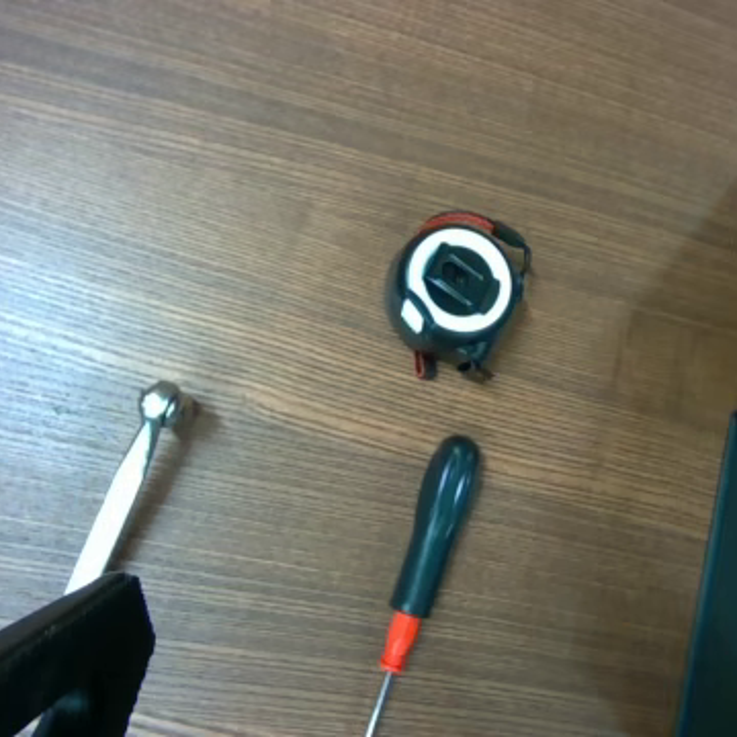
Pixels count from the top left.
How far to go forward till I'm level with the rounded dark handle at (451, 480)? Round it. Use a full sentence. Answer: In the gripper's forward direction, the gap from the tips to the rounded dark handle at (451, 480) measures 16 cm.
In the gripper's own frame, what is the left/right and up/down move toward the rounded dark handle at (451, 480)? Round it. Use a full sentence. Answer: To center the rounded dark handle at (451, 480) on the tool axis, the gripper moves 1 cm to the left and 9 cm down.
